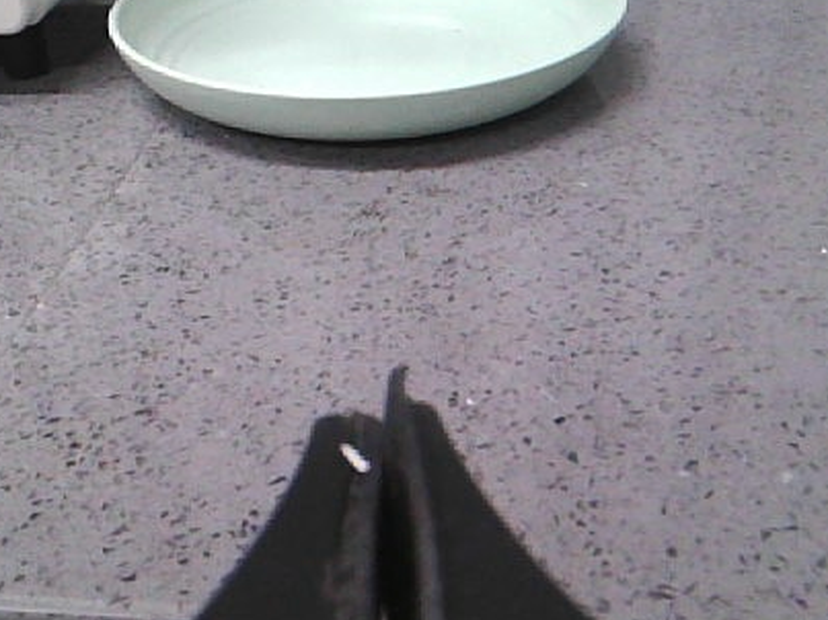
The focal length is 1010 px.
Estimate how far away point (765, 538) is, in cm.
19.1
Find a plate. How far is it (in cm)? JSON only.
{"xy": [368, 31], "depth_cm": 42.6}
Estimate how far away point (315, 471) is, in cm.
9.7
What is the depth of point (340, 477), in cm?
9.6
